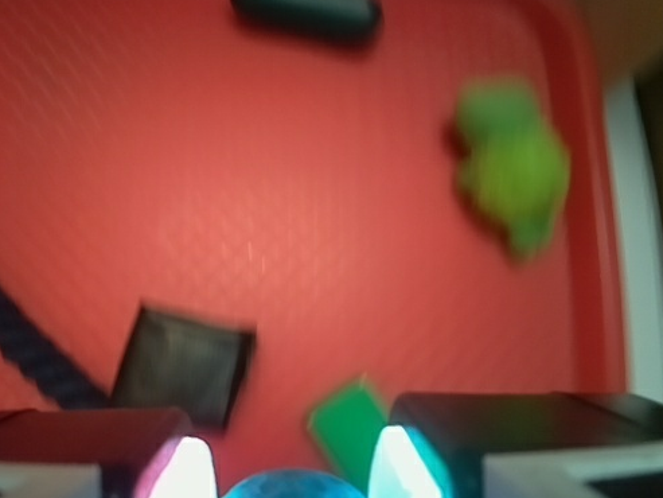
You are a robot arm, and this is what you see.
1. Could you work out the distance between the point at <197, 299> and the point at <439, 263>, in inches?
4.3 inches.
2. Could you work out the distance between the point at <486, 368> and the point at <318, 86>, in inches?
6.0 inches.
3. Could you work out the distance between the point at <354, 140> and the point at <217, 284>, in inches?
3.6 inches.
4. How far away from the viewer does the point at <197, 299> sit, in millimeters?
185 millimeters.
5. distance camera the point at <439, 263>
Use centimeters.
20.9 centimeters.
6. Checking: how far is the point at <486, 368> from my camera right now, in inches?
8.0 inches.
